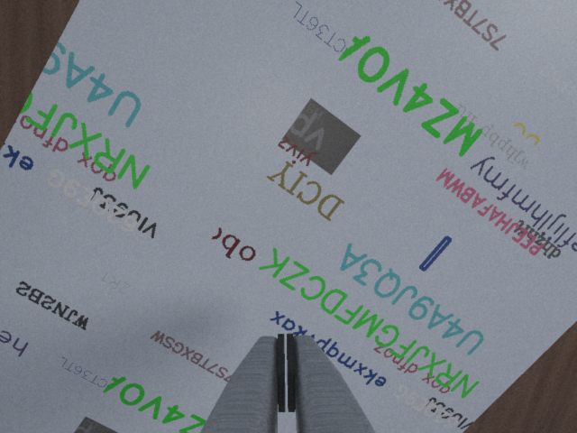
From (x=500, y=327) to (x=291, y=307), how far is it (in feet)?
0.27

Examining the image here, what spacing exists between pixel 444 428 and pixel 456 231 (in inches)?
3.52

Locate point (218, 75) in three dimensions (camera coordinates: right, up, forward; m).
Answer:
(-0.022, 0.045, 0.138)

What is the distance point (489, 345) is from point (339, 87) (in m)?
0.12

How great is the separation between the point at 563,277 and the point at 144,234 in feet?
0.52

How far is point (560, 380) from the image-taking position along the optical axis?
0.18m

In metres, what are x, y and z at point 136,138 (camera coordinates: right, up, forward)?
(-0.051, 0.026, 0.143)

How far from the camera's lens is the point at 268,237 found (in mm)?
155

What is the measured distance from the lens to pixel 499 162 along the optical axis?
0.491 ft

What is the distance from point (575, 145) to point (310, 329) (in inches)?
4.53

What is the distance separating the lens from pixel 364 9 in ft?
0.44

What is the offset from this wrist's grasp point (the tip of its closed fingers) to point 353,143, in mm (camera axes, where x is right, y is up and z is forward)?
(23, 64, 21)

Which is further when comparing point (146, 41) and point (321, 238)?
point (321, 238)

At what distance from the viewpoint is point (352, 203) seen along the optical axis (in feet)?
0.50

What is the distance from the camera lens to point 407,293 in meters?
0.16

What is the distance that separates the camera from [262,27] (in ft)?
0.44

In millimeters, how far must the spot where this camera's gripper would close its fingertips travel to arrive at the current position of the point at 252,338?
45

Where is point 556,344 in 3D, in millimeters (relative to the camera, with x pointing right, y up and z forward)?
(108, -51, 173)

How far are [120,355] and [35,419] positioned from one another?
0.05 metres

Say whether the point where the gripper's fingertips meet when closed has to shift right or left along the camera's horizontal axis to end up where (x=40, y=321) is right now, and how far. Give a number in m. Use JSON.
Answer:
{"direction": "left", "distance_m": 0.093}

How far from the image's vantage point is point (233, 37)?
135 mm

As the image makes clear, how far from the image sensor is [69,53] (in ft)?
0.44

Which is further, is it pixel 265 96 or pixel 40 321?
pixel 40 321
